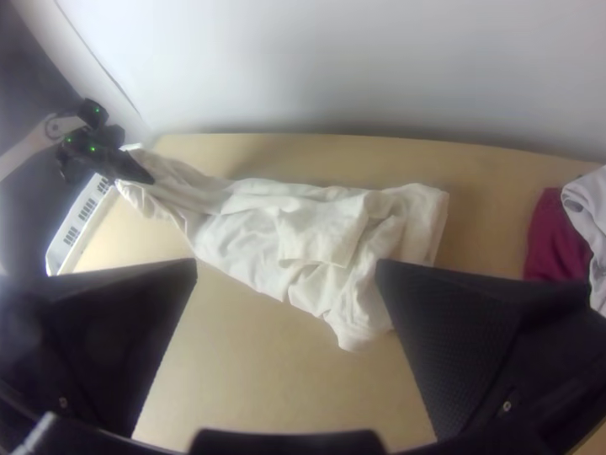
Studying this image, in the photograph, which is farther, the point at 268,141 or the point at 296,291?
the point at 268,141

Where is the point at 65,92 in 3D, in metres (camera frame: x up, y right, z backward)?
(0.750, -1.405, -1.128)

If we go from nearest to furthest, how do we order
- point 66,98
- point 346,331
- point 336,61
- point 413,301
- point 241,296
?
point 413,301 → point 346,331 → point 241,296 → point 336,61 → point 66,98

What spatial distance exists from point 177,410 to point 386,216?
16.72 inches

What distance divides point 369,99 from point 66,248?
48.05 inches

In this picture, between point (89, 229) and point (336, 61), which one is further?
point (89, 229)

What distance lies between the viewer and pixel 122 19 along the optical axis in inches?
22.59

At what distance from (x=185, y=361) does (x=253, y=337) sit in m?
0.128

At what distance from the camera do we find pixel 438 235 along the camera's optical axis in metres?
0.361

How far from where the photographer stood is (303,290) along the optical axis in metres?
0.359

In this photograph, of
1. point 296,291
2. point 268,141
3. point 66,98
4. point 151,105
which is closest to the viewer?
point 296,291

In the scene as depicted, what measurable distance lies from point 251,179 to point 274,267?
19.1cm

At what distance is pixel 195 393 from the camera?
1.187ft

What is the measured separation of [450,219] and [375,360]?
21.5 centimetres

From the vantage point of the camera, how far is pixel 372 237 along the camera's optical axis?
34.6 centimetres

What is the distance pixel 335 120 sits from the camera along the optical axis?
654 mm

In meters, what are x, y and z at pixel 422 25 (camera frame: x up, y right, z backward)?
(0.326, 0.207, -0.363)

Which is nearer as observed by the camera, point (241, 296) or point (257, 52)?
point (241, 296)

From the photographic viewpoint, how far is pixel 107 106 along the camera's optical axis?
1.140 m

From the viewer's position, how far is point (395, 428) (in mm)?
263

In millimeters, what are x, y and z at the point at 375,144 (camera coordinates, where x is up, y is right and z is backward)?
(147, 133, -496)

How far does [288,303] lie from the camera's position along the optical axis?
1.307 ft

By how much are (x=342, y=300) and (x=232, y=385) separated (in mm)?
206
